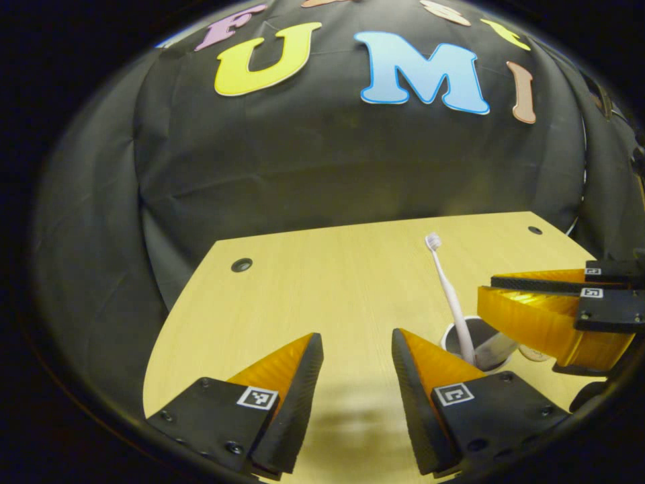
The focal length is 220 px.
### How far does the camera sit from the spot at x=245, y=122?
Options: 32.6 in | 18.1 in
18.1 in

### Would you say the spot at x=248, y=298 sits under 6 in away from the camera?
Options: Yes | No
No

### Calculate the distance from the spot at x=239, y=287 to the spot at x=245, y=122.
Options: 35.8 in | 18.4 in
18.4 in

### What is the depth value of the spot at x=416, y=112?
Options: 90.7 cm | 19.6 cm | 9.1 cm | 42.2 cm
42.2 cm

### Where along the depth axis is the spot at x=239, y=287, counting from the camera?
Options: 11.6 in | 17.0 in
17.0 in

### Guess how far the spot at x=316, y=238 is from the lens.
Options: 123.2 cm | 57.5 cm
57.5 cm

